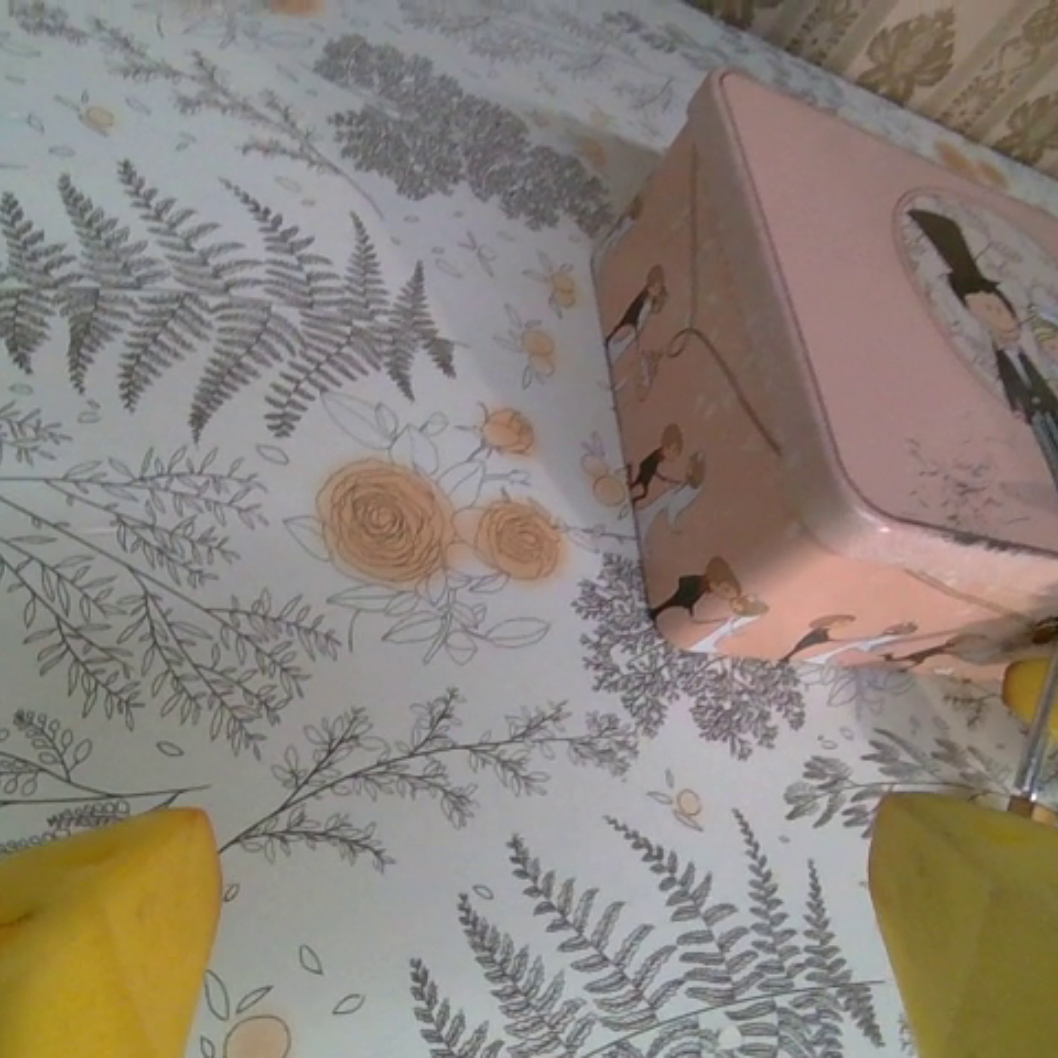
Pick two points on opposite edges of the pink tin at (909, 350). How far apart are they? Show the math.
Actual size ≈ 18.4 cm
Edge pixels: (909, 153), (909, 660)
Size in pixels = 660 − 153 = 507 px
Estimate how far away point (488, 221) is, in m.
0.327
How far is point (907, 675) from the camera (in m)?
0.309
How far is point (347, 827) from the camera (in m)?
0.199
